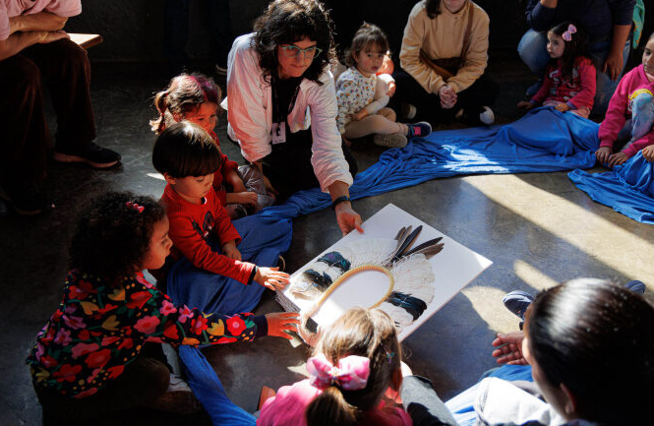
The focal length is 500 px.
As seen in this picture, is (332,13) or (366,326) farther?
(332,13)

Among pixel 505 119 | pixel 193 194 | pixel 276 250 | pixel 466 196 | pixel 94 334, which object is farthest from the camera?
pixel 505 119

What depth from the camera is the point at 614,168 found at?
2.91m

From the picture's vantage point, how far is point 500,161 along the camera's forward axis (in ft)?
9.92

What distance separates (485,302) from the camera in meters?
2.06

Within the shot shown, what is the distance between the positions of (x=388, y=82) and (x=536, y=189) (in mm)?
1126

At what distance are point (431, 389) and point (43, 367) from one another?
3.66 feet

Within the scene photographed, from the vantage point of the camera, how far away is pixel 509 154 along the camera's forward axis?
310cm

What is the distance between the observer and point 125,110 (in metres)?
3.27

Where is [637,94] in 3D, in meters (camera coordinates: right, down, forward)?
(1.76, -0.67, 2.85)

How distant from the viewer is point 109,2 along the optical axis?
143 inches

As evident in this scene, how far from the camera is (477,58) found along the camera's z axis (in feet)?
11.0

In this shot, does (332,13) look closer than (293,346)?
No

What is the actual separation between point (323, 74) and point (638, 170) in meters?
1.84

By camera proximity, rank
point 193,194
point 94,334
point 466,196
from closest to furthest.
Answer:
1. point 94,334
2. point 193,194
3. point 466,196

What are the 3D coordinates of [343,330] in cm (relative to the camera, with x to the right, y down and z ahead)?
(4, 27, 118)

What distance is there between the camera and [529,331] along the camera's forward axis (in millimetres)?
1078

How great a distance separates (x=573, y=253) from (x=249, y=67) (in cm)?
172

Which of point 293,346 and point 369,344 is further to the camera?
point 293,346

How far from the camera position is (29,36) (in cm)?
237

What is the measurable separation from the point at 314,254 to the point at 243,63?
92 centimetres

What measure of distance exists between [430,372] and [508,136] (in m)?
1.97

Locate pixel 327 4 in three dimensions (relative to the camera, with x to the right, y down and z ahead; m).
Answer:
(0.00, -1.50, 3.63)
